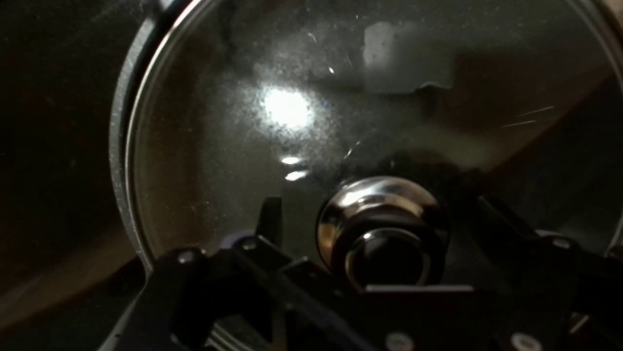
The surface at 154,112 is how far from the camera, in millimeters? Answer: 175 millimeters
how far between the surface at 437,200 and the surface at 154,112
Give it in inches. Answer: 5.7 inches
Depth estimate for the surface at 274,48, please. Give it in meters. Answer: 0.161 meters
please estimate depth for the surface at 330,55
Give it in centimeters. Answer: 16.1 centimeters
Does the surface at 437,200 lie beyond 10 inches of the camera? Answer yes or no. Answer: no
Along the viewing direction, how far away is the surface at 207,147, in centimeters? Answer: 18.0 centimeters
